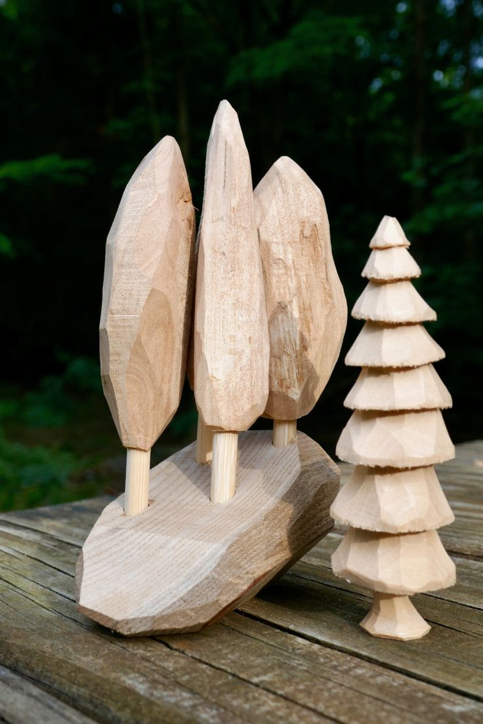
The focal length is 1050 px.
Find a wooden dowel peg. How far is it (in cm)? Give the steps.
Location: (224, 465)
Endpoints: (221, 502), (226, 432)
Size in pixels = √((226 − 221)² + (502 − 432)²) = 70 px
Physical size ≈ 2.3 cm
Depth = focal length × physical size ÷ size in pixels = 1050 × 2.3 ÷ 70 = 34.5 cm
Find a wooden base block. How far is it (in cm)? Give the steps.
Location: (204, 538)
Endpoints: (81, 608), (335, 465)
Size in pixels = √((335 − 81)² + (608 − 465)²) = 291 px
Physical size ≈ 9.5 cm
Depth = focal length × physical size ÷ size in pixels = 1050 × 9.5 ÷ 291 = 34.3 cm
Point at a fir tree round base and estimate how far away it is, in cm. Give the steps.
Location: (394, 618)
Endpoints: (369, 611), (430, 628)
Size in pixels = √((430 − 369)² + (628 − 611)²) = 63 px
Physical size ≈ 2.0 cm
Depth = focal length × physical size ÷ size in pixels = 1050 × 2.0 ÷ 63 = 33.3 cm
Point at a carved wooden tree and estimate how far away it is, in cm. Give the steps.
Location: (394, 445)
Endpoints: (389, 216), (394, 636)
Size in pixels = √((394 − 389)² + (636 − 216)²) = 420 px
Physical size ≈ 12.7 cm
Depth = focal length × physical size ÷ size in pixels = 1050 × 12.7 ÷ 420 = 31.8 cm
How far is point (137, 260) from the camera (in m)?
0.339
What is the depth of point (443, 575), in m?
0.320
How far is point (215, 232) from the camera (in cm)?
34.7
